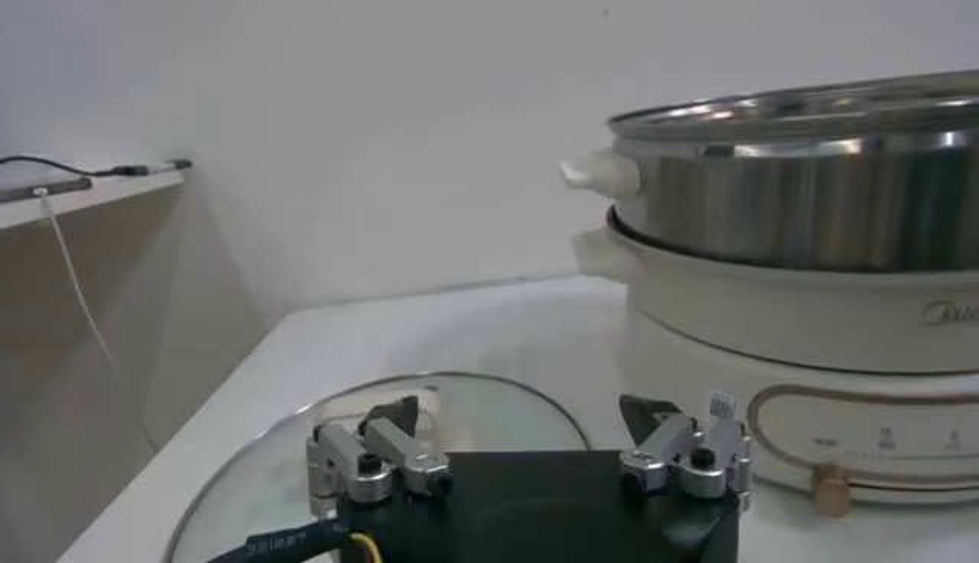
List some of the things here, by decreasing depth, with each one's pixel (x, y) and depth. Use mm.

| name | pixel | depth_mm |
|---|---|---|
| white electric cooker | [800, 265] | 245 |
| stainless steel steamer pot | [880, 175] | 216 |

